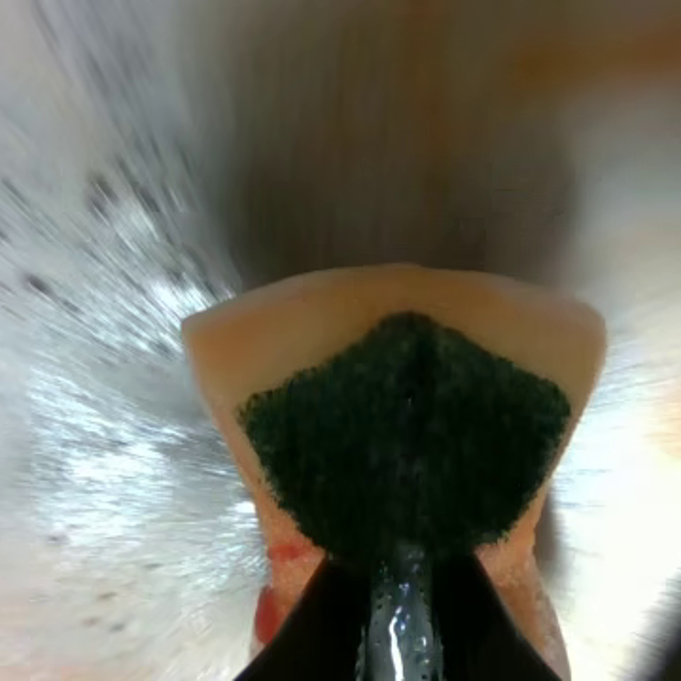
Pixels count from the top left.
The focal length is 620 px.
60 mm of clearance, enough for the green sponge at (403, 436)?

Yes.

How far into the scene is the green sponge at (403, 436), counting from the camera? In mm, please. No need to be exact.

82

